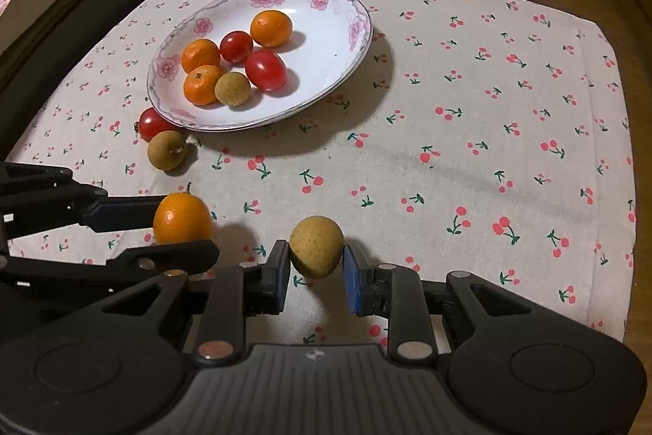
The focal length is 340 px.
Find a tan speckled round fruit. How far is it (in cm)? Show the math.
Location: (317, 237)
Edges: (316, 215), (316, 278)
Span in pixels = 278 - 215 = 63 px
True span: about 2.8 cm
Depth = focal length * true span / span in pixels = 340 * 2.8 / 63 = 15.1 cm
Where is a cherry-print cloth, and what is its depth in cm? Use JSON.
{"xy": [474, 145], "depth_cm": 20.7}
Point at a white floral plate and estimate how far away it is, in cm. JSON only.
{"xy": [328, 44], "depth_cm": 27.0}
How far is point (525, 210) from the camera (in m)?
0.18
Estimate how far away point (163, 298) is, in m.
0.07
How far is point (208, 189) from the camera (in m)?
0.23
